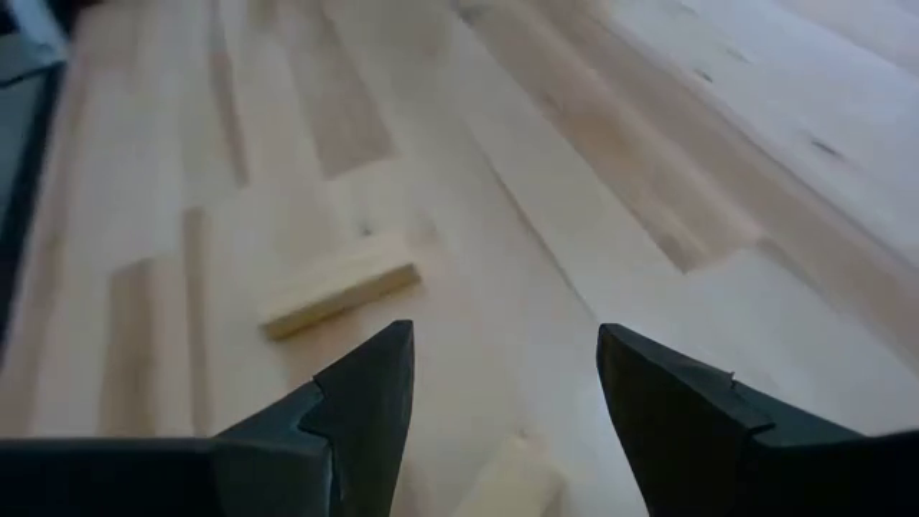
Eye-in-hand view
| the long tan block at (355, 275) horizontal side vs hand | Left |
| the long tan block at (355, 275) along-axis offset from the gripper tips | 0.10 m |
